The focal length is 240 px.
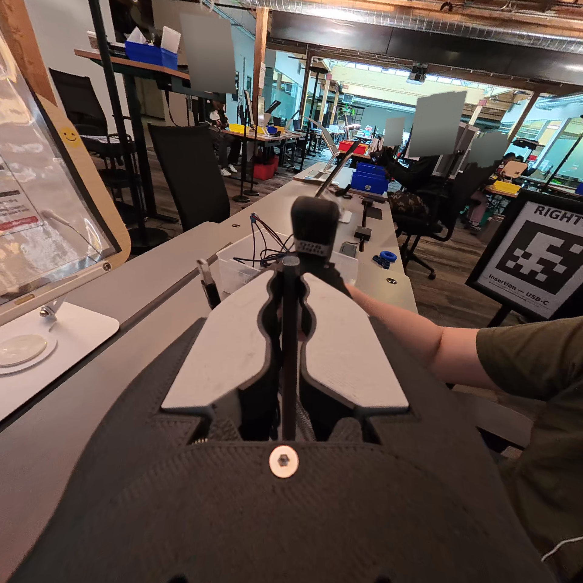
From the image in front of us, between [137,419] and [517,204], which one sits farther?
[517,204]

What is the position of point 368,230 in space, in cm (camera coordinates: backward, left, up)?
(-116.4, -36.5, 29.0)

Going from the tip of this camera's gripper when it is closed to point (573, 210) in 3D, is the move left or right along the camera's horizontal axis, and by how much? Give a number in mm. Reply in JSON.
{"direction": "right", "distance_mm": 674}

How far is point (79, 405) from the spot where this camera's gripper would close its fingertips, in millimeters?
382

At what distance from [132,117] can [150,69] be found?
0.424 meters

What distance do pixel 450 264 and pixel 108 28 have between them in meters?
6.259

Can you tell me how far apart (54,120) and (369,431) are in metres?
0.498

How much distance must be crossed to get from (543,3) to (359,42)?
2.763 m

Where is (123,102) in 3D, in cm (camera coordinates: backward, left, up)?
(-444.3, 305.9, 343.9)

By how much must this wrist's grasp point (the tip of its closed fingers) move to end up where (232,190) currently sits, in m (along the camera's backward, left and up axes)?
(-3.643, 0.909, 1.554)

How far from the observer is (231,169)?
4.535 meters

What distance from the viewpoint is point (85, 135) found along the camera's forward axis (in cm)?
202.8

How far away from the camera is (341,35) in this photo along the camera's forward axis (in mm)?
4816

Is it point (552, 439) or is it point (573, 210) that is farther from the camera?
point (573, 210)

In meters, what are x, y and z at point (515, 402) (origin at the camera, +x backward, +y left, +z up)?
(-1.357, -1.241, -0.617)

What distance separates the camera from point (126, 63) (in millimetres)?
1769

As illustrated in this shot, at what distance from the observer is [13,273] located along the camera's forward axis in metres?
0.282

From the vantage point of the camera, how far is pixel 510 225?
0.692 m

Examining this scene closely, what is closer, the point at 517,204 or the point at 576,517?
the point at 576,517

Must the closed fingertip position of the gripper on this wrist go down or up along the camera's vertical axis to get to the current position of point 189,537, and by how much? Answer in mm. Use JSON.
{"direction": "down", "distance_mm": 50}

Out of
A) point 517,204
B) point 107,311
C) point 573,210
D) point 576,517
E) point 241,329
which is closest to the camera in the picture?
point 241,329

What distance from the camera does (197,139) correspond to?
3.552 ft

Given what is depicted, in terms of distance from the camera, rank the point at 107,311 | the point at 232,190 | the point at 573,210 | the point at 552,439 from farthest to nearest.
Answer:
the point at 232,190, the point at 573,210, the point at 107,311, the point at 552,439

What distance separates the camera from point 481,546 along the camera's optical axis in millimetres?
40

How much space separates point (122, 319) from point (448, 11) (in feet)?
21.292

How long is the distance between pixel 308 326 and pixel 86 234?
41.0 centimetres

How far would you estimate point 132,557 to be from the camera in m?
0.039
